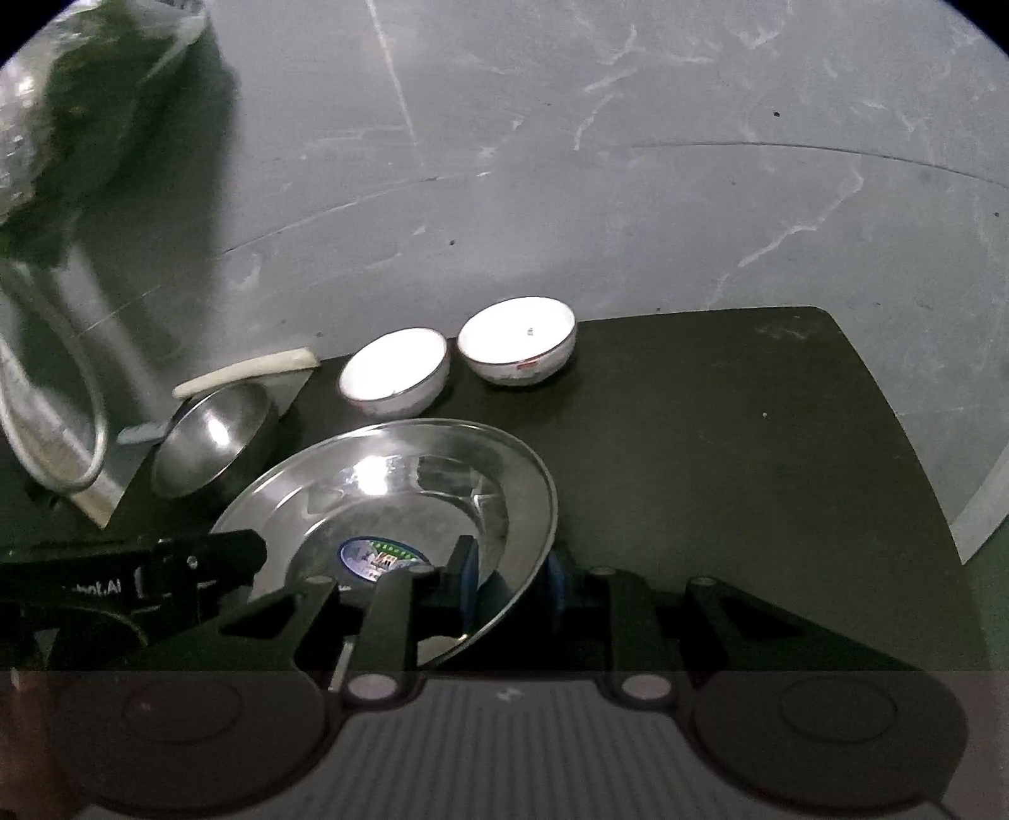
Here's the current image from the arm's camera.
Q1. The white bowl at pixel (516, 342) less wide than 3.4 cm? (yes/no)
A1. no

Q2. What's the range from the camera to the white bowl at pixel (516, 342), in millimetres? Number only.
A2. 313

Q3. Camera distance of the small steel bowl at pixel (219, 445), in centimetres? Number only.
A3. 32.3

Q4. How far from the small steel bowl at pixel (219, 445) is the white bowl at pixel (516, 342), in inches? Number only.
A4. 9.7

